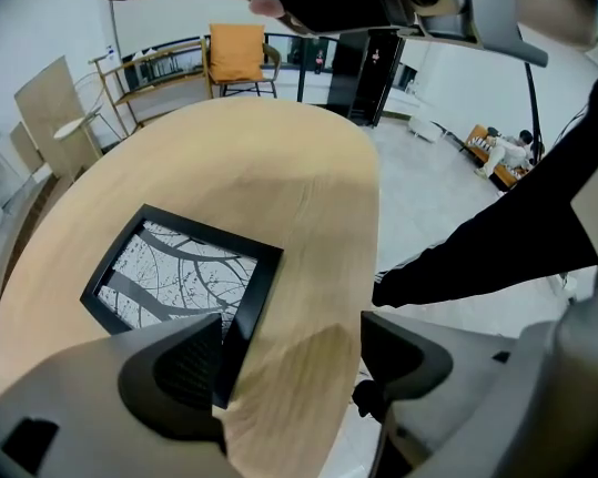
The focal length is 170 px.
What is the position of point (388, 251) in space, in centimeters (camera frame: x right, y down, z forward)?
(41.5, 5.8, 72.3)

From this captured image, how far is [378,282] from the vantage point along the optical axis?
0.45m

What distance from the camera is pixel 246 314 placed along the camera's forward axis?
10.9cm

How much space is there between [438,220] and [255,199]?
1.16 m

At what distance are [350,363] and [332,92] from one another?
2005 mm

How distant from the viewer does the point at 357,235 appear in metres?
0.16

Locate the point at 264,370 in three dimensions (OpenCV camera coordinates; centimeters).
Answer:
(-2.3, 8.9, 9.5)

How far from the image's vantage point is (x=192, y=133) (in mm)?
245

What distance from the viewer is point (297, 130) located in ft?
0.90

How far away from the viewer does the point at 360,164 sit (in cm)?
23.5

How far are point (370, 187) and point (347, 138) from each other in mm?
145

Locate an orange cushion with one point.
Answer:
(236, 56)

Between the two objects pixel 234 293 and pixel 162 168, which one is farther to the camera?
pixel 162 168

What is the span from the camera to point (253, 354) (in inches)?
3.92

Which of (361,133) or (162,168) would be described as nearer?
(162,168)

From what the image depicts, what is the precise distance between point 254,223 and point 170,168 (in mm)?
165

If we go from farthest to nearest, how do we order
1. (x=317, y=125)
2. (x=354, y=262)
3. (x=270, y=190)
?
(x=317, y=125) → (x=270, y=190) → (x=354, y=262)

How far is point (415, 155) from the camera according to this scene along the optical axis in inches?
50.69
